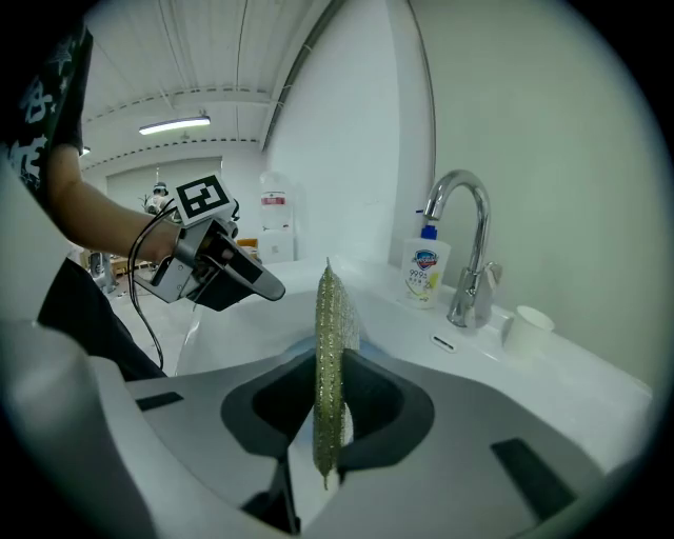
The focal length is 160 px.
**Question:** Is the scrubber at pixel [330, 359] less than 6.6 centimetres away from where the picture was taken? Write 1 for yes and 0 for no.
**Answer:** 0

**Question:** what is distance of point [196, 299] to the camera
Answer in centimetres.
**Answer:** 17.9 centimetres

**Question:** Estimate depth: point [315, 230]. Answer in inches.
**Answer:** 37.3 inches

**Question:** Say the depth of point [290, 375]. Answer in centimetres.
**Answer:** 7.3 centimetres

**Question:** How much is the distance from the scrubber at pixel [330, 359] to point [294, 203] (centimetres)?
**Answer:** 134.9 centimetres

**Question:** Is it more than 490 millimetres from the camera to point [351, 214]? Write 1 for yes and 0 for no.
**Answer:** 1

